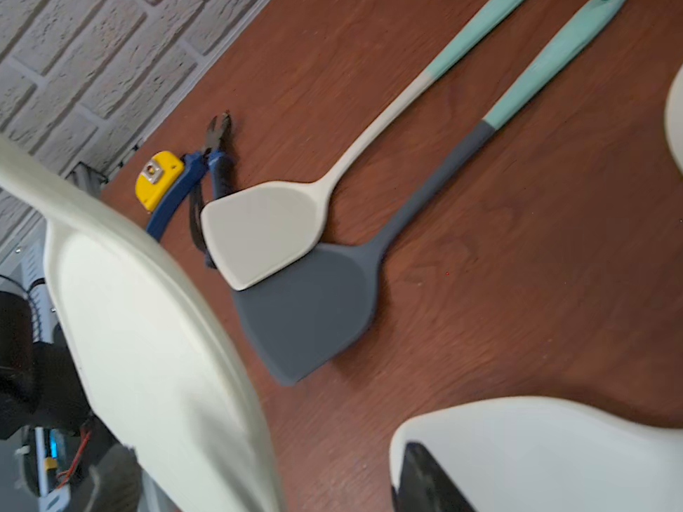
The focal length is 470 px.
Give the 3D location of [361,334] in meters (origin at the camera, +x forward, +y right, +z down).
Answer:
(0.296, 0.009, 0.043)

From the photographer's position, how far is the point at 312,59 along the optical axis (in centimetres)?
42.8

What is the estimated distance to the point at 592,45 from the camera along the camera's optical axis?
1.016 ft

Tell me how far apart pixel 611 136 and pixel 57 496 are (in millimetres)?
478

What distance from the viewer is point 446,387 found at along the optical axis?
0.284 metres

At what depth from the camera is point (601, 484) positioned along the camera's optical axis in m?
0.230

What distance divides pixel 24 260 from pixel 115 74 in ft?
0.829

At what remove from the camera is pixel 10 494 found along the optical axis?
0.419 meters

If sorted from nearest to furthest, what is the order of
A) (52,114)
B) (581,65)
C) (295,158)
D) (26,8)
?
1. (581,65)
2. (295,158)
3. (26,8)
4. (52,114)

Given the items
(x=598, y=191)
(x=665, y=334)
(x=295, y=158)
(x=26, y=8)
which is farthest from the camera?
(x=26, y=8)

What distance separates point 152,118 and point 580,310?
537 mm

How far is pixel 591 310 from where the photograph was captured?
0.869 ft

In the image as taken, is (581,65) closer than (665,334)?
No

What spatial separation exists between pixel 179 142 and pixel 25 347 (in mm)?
242

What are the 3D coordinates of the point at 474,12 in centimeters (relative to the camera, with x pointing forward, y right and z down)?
(36.1, 9.7, -17.3)

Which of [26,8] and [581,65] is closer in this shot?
[581,65]

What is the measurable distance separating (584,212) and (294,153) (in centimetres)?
21.7

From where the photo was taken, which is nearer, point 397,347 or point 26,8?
point 397,347

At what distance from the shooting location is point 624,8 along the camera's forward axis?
1.011 ft

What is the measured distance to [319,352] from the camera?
0.288 m

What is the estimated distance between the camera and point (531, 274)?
28.3 cm

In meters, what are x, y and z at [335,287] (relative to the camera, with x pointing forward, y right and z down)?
(0.318, -0.007, 0.018)

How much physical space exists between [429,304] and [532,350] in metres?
0.059
